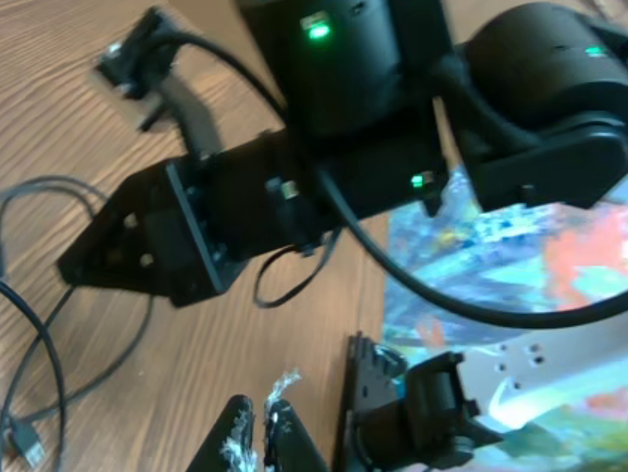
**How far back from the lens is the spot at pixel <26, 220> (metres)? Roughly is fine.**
0.41

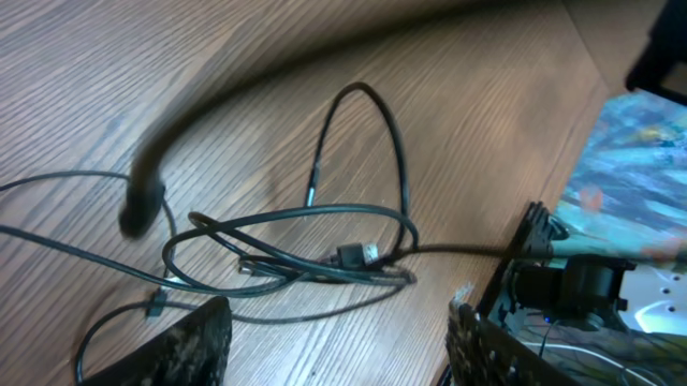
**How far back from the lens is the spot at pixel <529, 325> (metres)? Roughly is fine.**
0.52

